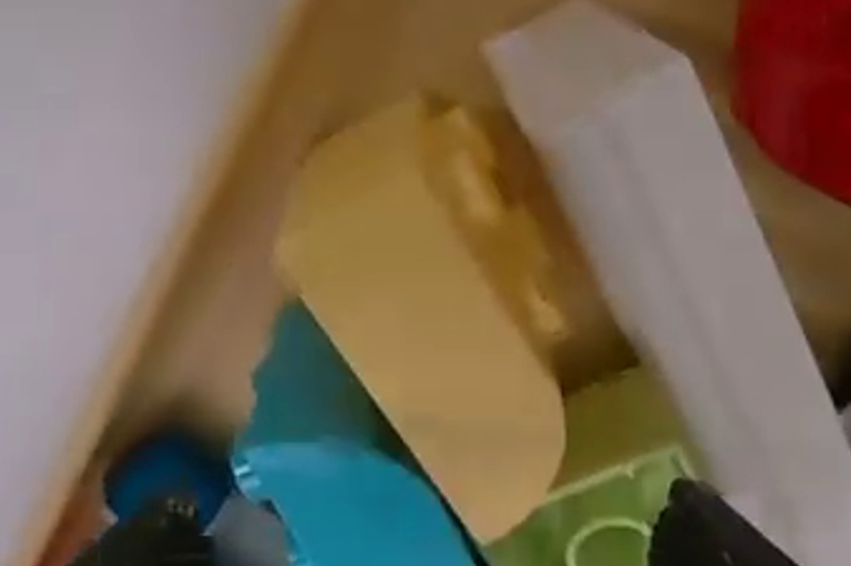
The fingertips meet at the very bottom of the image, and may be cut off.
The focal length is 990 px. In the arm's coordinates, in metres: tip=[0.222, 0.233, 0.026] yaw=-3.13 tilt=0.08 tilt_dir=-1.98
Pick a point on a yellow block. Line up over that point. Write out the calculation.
Yellow block: pixel (406, 320)
Where the gripper would land: (420, 414)
Error right in the picture ≈ -0.002 m
Error up in the picture ≈ 0.012 m
Picture right, in the arm's axes = (cos(yaw), sin(yaw)) = (cos(-3.13), sin(-3.13)) = (-1.000, -0.012)
Picture up, in the arm's axes = (-sin(yaw), cos(yaw)) = (0.012, -1.000)
Move = error right × picture right + error up × picture up = -0.002 × (-1.000, -0.012) + 0.012 × (0.012, -1.000) = (0.002, -0.012) m
Goal = tip + move = (0.222, 0.233) + (0.002, -0.012) = (0.224, 0.221) m
Length of the move = √(0.002² + (-0.012)²) = 0.012 m
Lined up already (within 0.02 m)? 0.012 < 0.02, so yes
